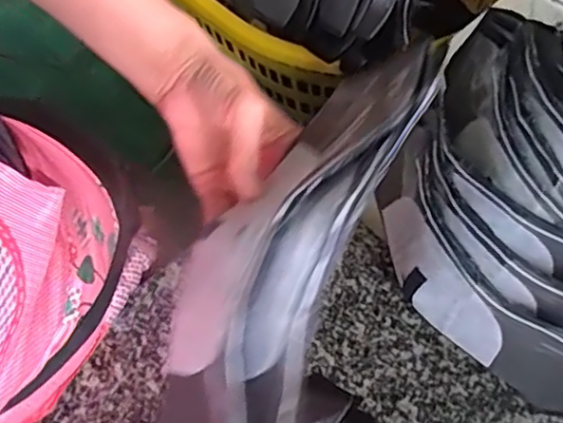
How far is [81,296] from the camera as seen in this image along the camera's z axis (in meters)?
0.472

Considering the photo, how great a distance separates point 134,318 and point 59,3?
26.4 cm

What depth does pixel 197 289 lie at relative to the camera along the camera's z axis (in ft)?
1.192

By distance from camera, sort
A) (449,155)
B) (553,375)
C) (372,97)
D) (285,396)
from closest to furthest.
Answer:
(285,396) < (372,97) < (553,375) < (449,155)

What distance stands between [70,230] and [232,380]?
0.629ft

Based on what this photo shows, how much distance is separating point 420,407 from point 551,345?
124mm

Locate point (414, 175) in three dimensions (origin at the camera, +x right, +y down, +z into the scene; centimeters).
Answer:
(10.7, -2.9, 51.2)

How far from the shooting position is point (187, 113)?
42.0 centimetres

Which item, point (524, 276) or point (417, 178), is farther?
point (417, 178)

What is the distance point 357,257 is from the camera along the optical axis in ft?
1.879

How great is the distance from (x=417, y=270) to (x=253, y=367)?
193 millimetres

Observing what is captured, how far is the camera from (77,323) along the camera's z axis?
0.472 metres

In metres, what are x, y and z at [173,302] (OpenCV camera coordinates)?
(-0.095, 0.081, 0.565)

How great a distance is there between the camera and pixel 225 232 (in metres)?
0.356

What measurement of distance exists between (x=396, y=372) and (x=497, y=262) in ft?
0.437

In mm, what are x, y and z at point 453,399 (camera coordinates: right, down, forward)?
(140, 154, 509)

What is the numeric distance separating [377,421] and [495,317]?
0.432ft

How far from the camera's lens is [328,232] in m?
0.337

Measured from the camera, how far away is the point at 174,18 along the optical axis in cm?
41.8

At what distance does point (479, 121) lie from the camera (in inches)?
20.35

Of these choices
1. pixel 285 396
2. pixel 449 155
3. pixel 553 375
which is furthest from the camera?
pixel 449 155

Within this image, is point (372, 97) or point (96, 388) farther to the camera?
point (96, 388)

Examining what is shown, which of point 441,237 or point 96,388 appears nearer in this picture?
point 441,237
